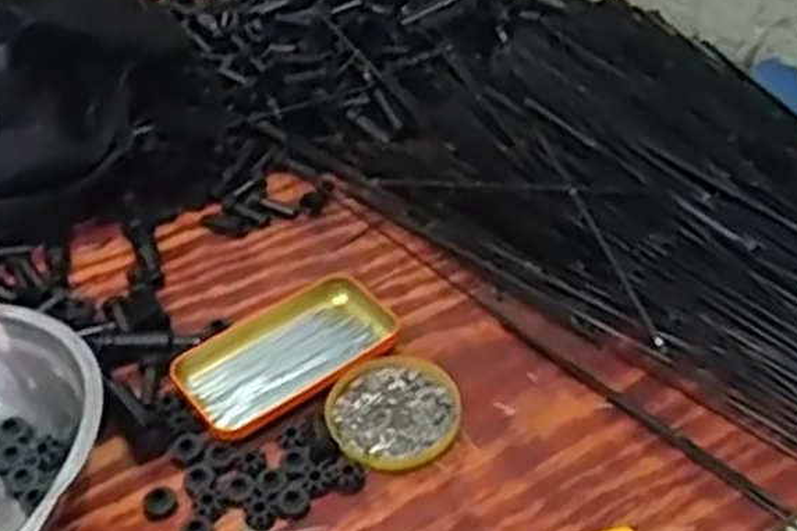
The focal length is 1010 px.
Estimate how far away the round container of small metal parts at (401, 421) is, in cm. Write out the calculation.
Endpoints: (323, 413), (461, 413)
Physical span ≈ 8.7 cm
Apparent span = 461 − 323 = 138 px
Distance from the camera = focal length × physical span / apparent span = 1010 × 8.7 / 138 = 63.7 cm
